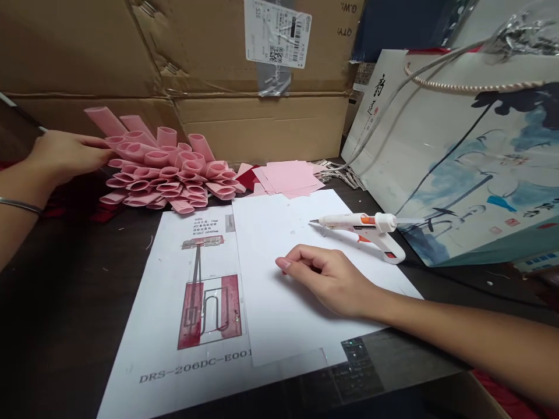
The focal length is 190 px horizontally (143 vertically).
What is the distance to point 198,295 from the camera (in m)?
0.23

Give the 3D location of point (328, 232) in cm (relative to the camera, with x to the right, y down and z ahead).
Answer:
(8.1, 4.9, 30.0)

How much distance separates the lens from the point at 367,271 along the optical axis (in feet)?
0.82

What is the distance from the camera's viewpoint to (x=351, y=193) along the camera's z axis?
15.01 inches

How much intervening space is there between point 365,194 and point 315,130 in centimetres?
22.7

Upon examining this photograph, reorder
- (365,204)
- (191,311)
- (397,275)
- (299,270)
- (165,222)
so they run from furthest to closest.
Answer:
1. (365,204)
2. (165,222)
3. (397,275)
4. (191,311)
5. (299,270)

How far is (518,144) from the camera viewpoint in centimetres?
15.1

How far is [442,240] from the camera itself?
8.90 inches

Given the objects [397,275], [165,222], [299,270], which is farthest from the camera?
[165,222]

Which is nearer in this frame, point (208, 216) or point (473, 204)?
point (473, 204)

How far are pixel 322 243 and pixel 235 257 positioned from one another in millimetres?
131

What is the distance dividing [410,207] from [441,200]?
5.4 centimetres

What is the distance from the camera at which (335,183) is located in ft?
1.33

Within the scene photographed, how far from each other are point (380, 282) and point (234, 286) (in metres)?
0.19

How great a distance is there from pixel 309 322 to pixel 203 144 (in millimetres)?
375

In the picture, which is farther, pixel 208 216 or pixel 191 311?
pixel 208 216

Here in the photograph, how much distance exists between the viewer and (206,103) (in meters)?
0.32

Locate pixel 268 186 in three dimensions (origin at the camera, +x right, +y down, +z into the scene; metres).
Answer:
(-0.022, -0.063, 0.379)

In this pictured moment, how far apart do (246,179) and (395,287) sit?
346 millimetres

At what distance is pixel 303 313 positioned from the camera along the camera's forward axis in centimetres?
20.8

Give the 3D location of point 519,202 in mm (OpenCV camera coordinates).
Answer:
(213, -9, 153)

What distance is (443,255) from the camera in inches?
8.92

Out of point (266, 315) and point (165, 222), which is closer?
point (266, 315)
